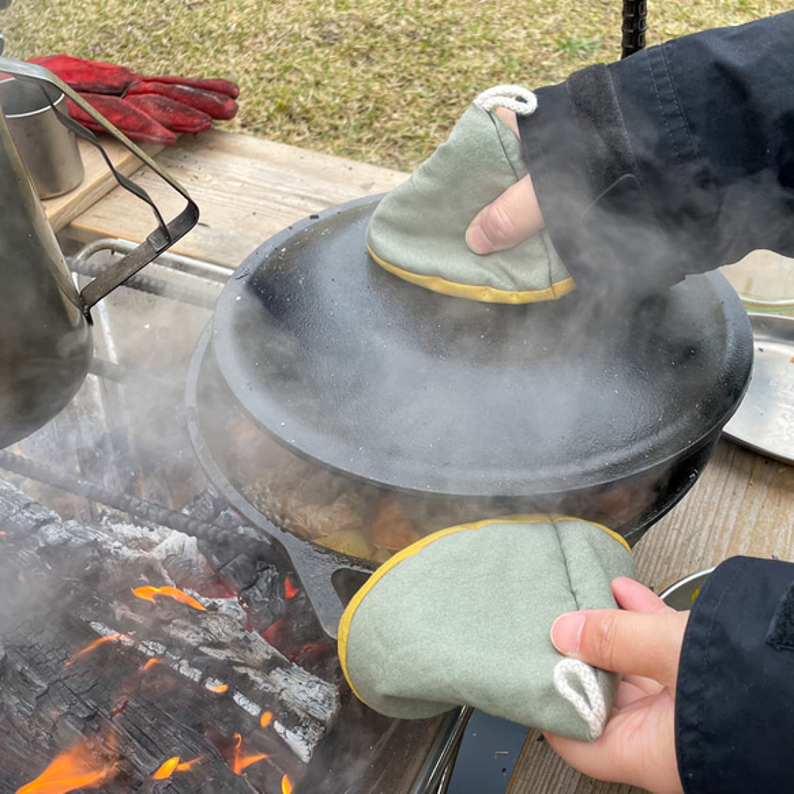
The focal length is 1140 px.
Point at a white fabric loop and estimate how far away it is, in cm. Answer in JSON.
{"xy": [591, 692], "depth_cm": 49.2}
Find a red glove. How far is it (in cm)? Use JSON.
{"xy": [145, 98], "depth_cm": 103.7}
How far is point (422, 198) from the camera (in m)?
0.58
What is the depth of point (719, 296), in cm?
60.9
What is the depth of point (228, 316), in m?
0.61
